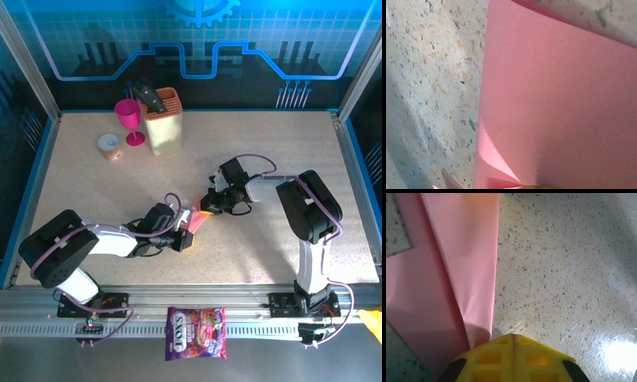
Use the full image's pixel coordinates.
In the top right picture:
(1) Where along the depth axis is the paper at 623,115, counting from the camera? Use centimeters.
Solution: It's roughly 6.1 centimeters from the lens.
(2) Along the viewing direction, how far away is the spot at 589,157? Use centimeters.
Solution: Approximately 7.1 centimeters.
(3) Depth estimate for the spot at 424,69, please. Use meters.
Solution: Looks like 0.133 meters.
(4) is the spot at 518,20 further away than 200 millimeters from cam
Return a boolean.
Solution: false
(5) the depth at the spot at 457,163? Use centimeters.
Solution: 13.6 centimeters, roughly.
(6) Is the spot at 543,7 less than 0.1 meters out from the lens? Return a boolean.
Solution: true
